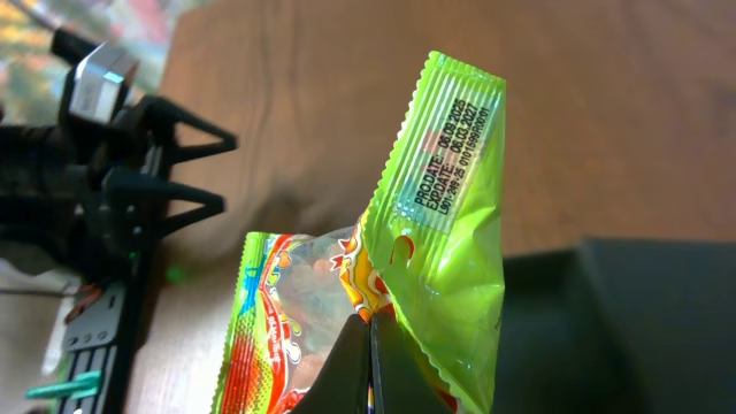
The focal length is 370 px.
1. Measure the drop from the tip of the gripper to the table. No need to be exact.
Approx. 24 cm
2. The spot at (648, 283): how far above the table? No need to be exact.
Approx. 7 cm
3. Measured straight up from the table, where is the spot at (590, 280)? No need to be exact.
Approx. 8 cm
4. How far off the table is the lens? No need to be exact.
Approx. 34 cm
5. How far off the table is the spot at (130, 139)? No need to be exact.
Approx. 17 cm
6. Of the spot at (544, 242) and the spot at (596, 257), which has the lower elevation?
The spot at (544, 242)
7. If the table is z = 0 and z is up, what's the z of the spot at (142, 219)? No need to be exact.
Approx. 15 cm
